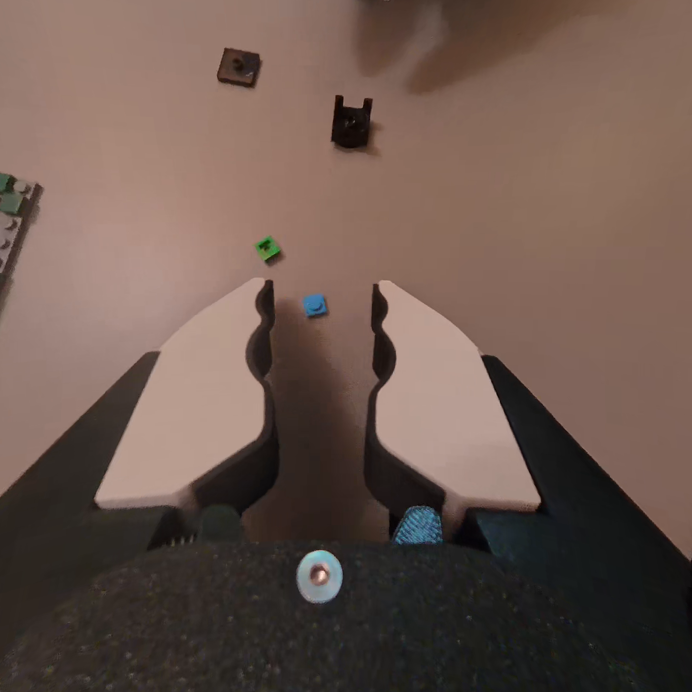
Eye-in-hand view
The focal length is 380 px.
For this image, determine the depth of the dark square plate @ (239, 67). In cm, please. roughly 15.9 cm
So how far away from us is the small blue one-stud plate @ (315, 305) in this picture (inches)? roughly 5.9 in
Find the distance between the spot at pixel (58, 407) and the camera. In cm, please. roughly 14.0 cm
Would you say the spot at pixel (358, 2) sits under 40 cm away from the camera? yes
